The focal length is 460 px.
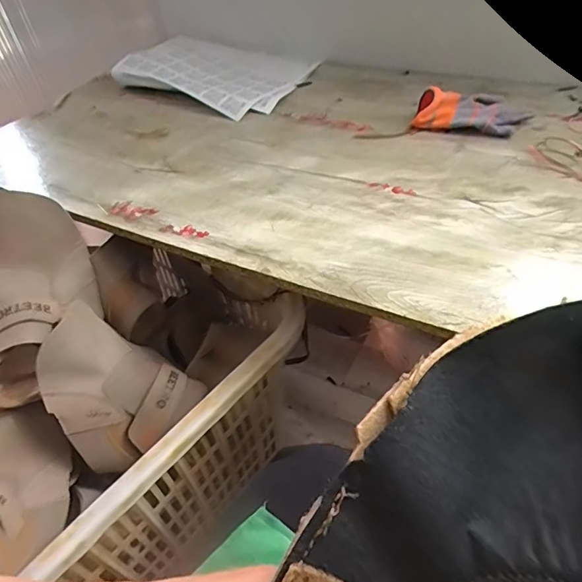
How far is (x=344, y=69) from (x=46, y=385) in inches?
32.17

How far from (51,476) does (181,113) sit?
2.128 ft

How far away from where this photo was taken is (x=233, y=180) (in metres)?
0.703

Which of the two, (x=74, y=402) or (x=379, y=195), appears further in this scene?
(x=379, y=195)

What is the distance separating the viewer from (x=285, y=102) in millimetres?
871

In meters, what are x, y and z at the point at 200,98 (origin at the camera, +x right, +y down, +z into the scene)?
(-0.175, -0.371, 0.890)

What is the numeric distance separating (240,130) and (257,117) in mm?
51

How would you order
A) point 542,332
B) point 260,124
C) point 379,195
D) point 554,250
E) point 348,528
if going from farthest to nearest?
point 260,124 → point 379,195 → point 554,250 → point 542,332 → point 348,528

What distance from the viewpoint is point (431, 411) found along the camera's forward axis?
0.494 ft

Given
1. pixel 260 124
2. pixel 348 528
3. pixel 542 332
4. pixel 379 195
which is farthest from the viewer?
pixel 260 124

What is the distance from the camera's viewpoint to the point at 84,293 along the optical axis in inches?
25.96

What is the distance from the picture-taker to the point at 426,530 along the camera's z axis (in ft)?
0.474

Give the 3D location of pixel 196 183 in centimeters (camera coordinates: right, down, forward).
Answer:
(-14.5, -16.6, 71.1)

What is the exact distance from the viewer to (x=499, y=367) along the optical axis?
0.166 meters

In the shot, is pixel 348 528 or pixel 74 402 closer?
pixel 348 528

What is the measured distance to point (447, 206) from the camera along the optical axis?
60.8cm

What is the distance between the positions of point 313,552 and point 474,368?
0.081 metres

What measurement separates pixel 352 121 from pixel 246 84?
24.3cm

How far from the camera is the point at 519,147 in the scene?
27.57 inches

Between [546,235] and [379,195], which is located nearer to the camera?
[546,235]

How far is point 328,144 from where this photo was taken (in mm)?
746

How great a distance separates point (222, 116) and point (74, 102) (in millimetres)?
399

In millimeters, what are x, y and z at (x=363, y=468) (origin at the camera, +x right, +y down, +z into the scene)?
(22, 54, 140)
